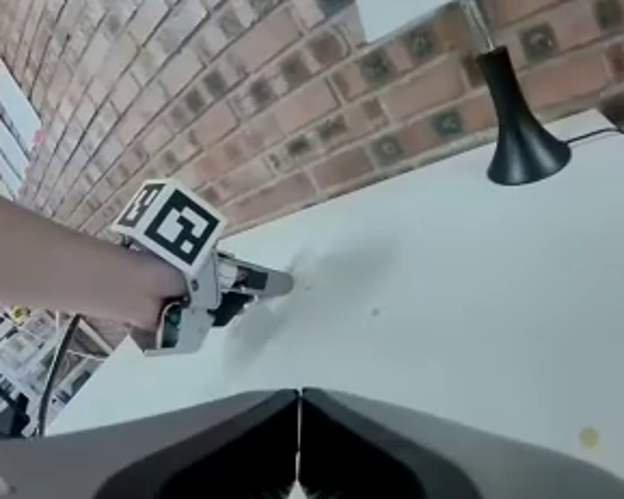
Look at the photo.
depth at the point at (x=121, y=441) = 66 millimeters.
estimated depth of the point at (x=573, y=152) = 300 millimeters.
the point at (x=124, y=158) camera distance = 765 millimeters.
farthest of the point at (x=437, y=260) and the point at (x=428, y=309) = The point at (x=437, y=260).
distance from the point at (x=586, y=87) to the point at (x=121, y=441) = 549 millimeters.
